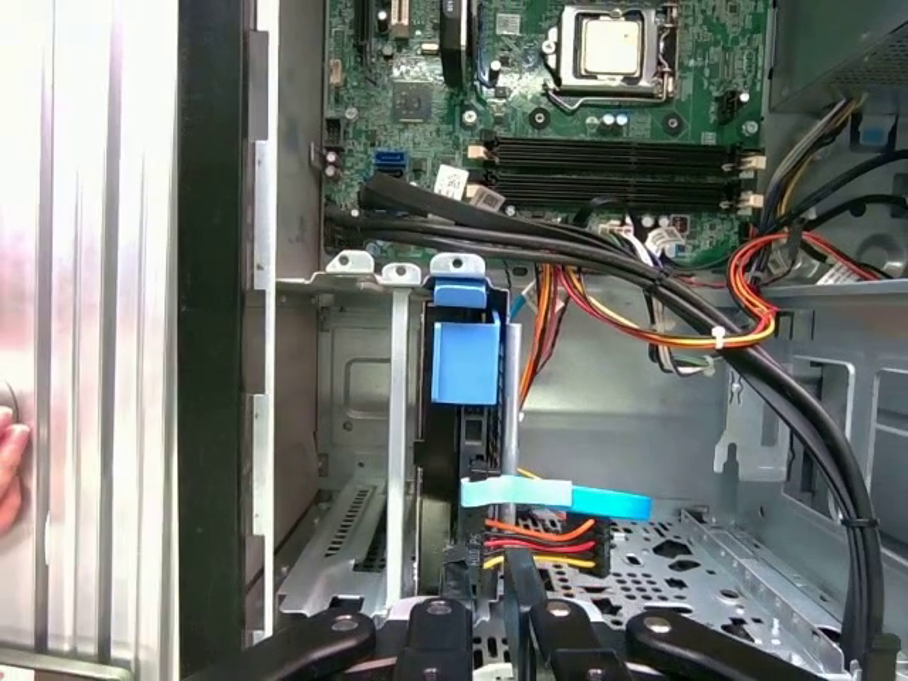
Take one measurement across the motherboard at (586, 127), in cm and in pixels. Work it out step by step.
Physical span ≈ 24.2 cm
Edges: (325, 117), (760, 134)
Span in pixels = √((760 − 325)² + (134 − 117)²) = 435 px
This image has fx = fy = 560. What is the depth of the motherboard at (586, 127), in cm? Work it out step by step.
Depth = focal length × physical span / span in pixels = 560 × 24.2 / 435 = 31.2 cm
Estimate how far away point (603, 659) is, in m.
0.090
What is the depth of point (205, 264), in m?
0.161
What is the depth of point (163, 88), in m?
0.329
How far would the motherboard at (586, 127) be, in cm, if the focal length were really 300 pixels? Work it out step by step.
Depth = focal length × physical span / span in pixels = 300 × 24.2 / 435 = 16.7 cm
